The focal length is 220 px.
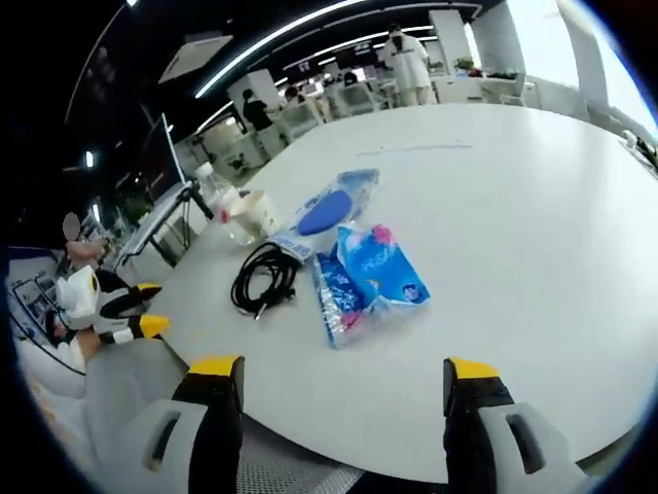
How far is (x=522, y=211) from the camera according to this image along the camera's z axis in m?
0.23

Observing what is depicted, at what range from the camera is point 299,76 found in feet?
8.48

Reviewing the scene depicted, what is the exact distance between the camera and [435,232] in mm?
261

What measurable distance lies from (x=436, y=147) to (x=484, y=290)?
38.8 cm

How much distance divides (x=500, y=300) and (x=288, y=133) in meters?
3.18

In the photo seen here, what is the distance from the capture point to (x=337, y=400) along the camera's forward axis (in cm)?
16.4

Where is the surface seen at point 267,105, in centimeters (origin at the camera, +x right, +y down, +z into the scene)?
(-112.1, -233.9, 264.5)

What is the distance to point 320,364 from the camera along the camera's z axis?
195mm

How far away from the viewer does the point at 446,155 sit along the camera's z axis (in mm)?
388

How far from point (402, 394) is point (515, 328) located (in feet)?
0.39

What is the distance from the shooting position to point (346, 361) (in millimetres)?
189

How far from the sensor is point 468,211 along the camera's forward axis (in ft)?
0.86

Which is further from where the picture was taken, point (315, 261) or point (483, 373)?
point (315, 261)

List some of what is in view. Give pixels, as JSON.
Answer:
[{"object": "wipes pack", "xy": [367, 280]}]

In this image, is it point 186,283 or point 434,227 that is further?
point 186,283

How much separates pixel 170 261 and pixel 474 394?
182.2 cm

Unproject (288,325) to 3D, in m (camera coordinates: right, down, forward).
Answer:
(-0.060, 0.081, 0.240)

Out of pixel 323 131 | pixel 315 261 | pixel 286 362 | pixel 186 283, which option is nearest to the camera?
pixel 286 362
